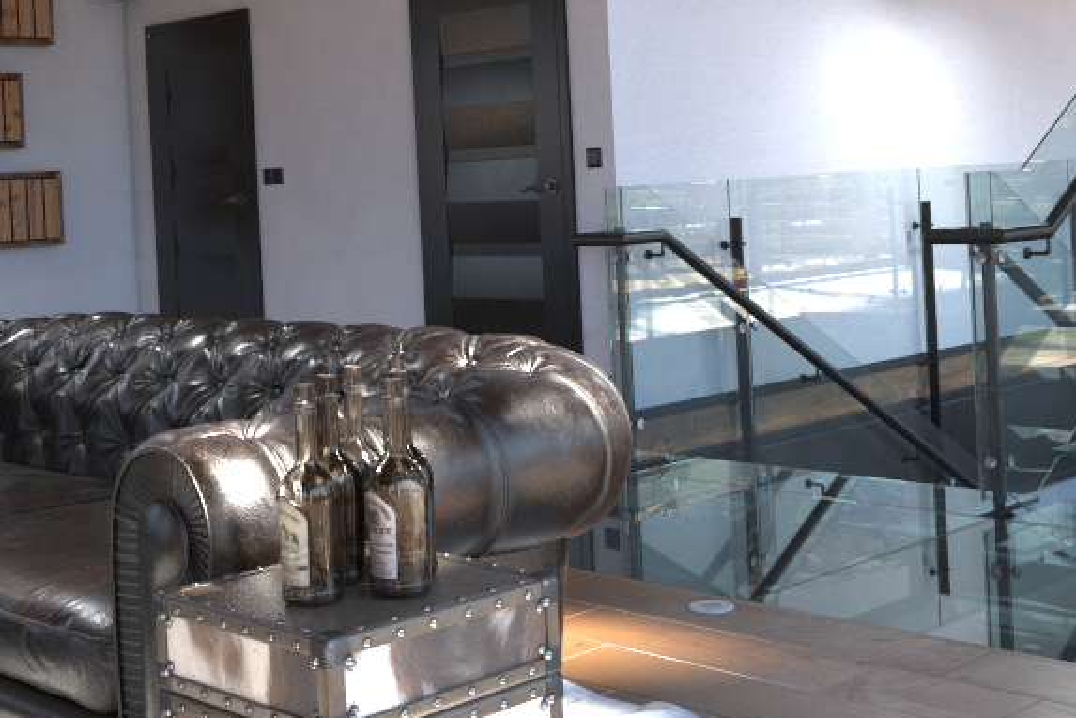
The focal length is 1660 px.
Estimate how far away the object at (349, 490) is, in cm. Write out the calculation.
Edge pixels: (316, 375), (358, 580)
Physical size: about 29.0 cm
Size in pixels = sqrt((358 - 316)^2 + (580 - 375)^2) = 209 px
Depth = focal length * physical size / size in pixels = 1660 * 29.0 / 209 = 230.3 cm
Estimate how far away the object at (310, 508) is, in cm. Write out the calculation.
Edge pixels: (304, 383), (314, 605)
Physical size: about 29.4 cm
Size in pixels = sqrt((314 - 304)^2 + (605 - 383)^2) = 222 px
Depth = focal length * physical size / size in pixels = 1660 * 29.4 / 222 = 219.8 cm
